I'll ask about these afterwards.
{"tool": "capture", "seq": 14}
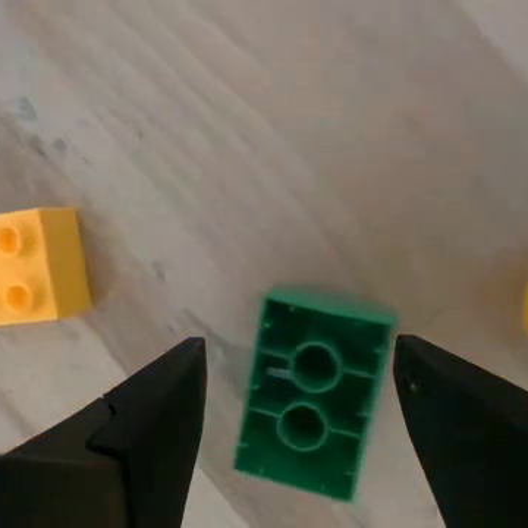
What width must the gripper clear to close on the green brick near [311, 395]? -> 3.0 cm.
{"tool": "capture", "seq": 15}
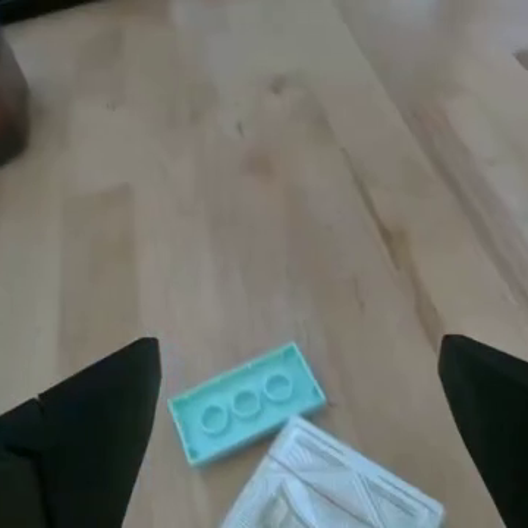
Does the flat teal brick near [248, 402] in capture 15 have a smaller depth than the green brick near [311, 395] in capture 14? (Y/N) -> N.
